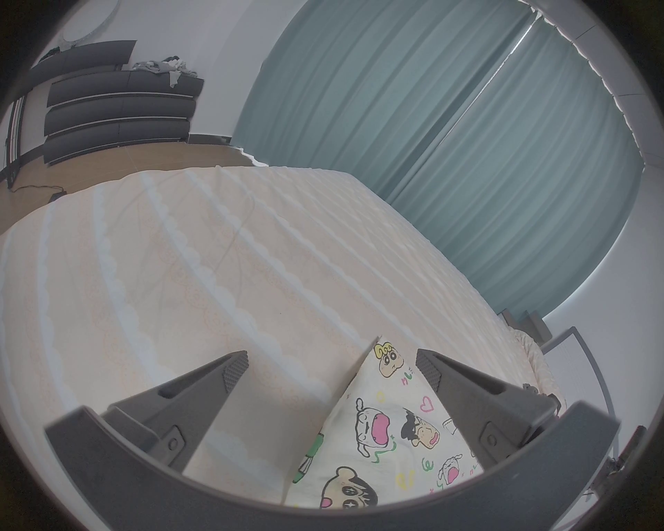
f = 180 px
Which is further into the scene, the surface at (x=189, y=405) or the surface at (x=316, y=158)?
The surface at (x=316, y=158)

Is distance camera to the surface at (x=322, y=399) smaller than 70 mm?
No

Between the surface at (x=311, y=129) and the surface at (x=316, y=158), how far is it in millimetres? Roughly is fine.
Approx. 245 mm

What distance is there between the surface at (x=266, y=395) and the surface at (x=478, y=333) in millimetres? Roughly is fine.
Approx. 589 mm

